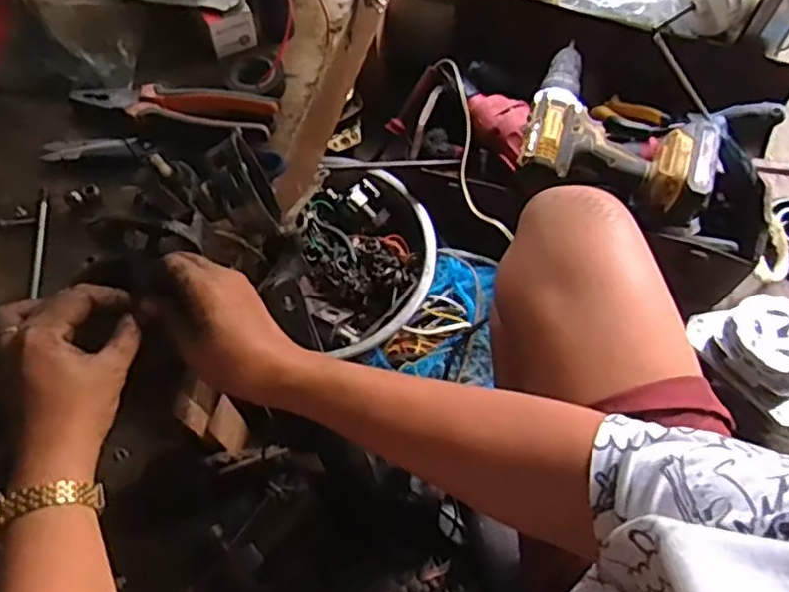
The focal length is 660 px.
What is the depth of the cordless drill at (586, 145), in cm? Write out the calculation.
Opposite edges: (531, 101), (720, 170)
True span ≈ 24.1 cm
Apparent span = sqrt((720 - 531)^2 + (170 - 101)^2) = 201 px
Distance = focal length * true span / apparent span = 660 * 24.1 / 201 = 79.1 cm
